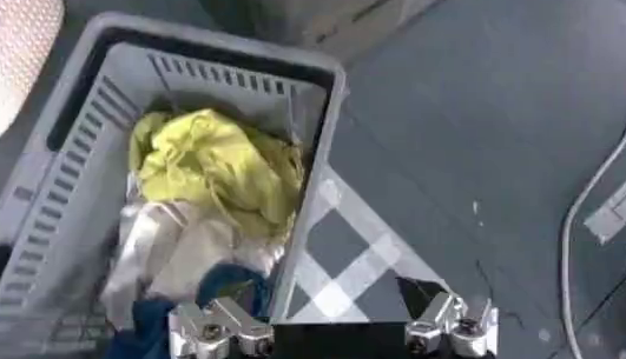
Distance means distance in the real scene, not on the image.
- how far apart point (x=586, y=26) and point (x=362, y=241)
Tell me briefly.
- About 532 mm, straight-line.
- Tell me the distance between point (x=269, y=181) and point (x=575, y=200). Tell me briefly.
- roughly 463 mm
- Estimate how far point (x=68, y=274) lies from point (x=374, y=177) in the physical scene. Tell me briefly.
- roughly 428 mm
- what depth is point (x=374, y=177) at
Tell me briefly.
- Close to 605 mm.
